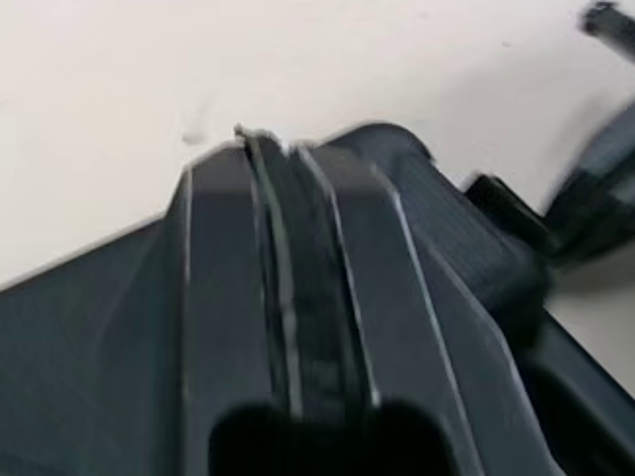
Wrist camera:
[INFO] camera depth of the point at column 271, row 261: 68 mm.
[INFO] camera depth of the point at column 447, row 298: 68 mm.
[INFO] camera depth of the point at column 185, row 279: 65 mm.
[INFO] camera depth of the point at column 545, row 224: 247 mm.
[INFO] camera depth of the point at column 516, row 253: 181 mm.
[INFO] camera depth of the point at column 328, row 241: 71 mm.
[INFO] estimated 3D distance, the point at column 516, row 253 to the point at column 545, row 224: 71 mm.
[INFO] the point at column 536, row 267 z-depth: 182 mm.
